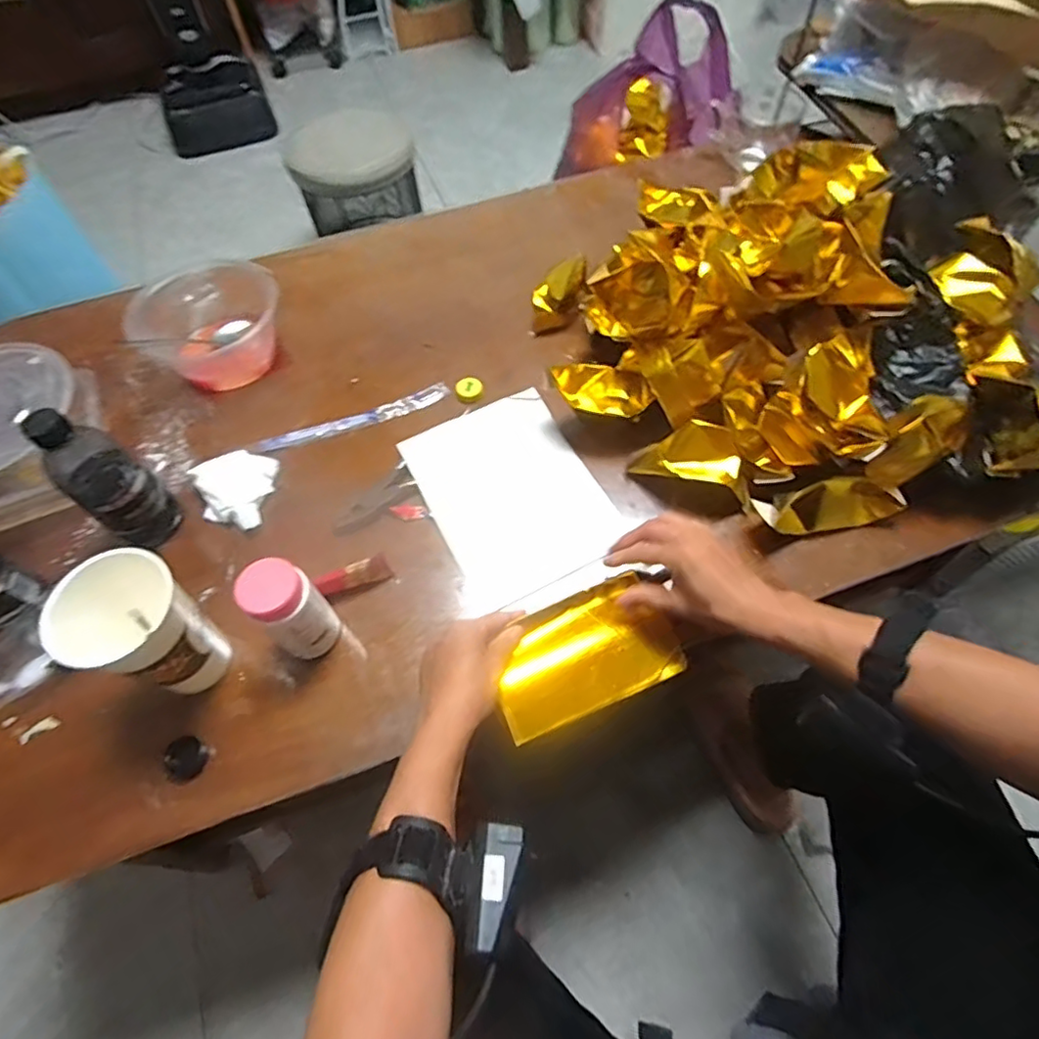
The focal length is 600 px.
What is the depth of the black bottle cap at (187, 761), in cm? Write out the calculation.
Opposite edges: (163, 757), (211, 757)
Real span: about 3.9 cm
Span in the image = 211 - 163 = 48 px
Depth = focal length * real span / span in the image = 600 * 3.9 / 48 = 48.8 cm
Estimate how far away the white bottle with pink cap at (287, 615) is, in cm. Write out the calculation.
Opposite edges: (247, 565), (330, 651)
Real span: about 10.0 cm
Span in the image = sqrt((330 - 247)^2 + (651 - 565)^2) = 120 px
Depth = focal length * real span / span in the image = 600 * 10.0 / 120 = 50.0 cm
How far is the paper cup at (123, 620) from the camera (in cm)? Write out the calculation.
Opposite edges: (39, 639), (227, 641)
Real span: about 15.1 cm
Span in the image = sqrt((227 - 39)^2 + (641 - 639)^2) = 188 px
Depth = focal length * real span / span in the image = 600 * 15.1 / 188 = 48.2 cm
